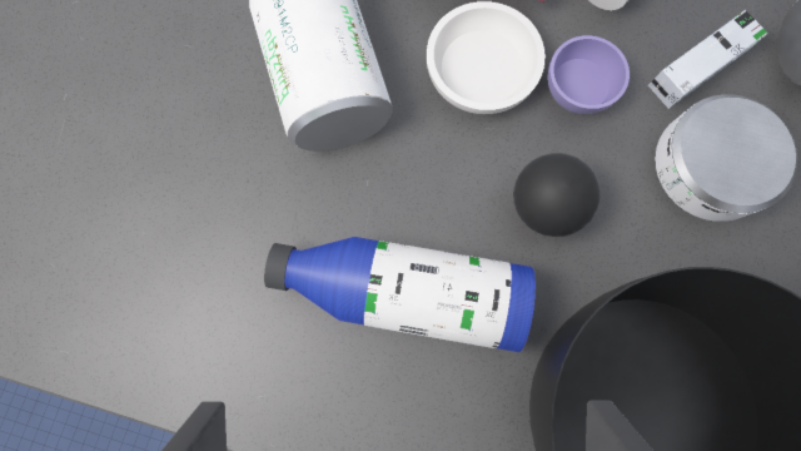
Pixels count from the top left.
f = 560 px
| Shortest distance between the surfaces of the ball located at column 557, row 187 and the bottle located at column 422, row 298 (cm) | 2.5 |
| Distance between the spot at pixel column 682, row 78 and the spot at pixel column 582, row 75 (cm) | 6.8 |
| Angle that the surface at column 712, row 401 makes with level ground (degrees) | 0 |
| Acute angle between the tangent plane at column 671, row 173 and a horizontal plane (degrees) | 89 |
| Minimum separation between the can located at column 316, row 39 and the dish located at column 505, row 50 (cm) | 3.7 |
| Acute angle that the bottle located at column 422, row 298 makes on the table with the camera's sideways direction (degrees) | 10 |
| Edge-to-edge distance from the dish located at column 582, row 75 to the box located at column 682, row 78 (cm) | 2.4 |
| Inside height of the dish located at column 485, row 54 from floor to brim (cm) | 1.9 |
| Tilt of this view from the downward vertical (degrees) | 12 |
